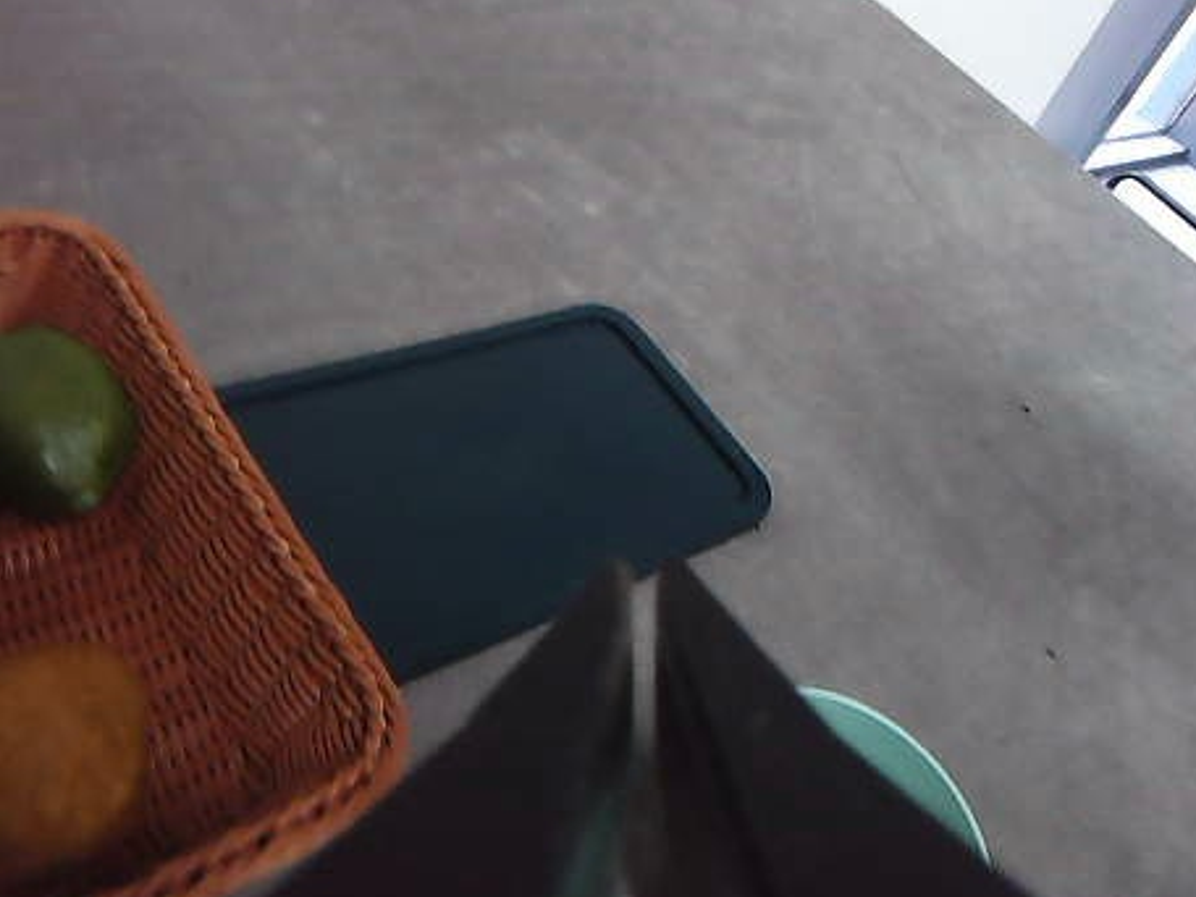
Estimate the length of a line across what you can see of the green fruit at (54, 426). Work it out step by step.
True size ≈ 7.3 cm
Opposite edges: (3, 334), (97, 504)
Size in the image = √((97 - 3)² + (504 - 334)²) = 194 px
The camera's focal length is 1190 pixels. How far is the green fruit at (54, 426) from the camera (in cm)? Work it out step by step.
Distance from the camera = focal length · true size / size in the image = 1190 · 7.3 / 194 = 44.8 cm
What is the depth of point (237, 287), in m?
0.603
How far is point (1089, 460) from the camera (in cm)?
76.7
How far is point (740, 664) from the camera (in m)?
0.097
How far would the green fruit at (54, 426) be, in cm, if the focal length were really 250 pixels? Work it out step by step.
Distance from the camera = focal length · true size / size in the image = 250 · 7.3 / 194 = 9.4 cm
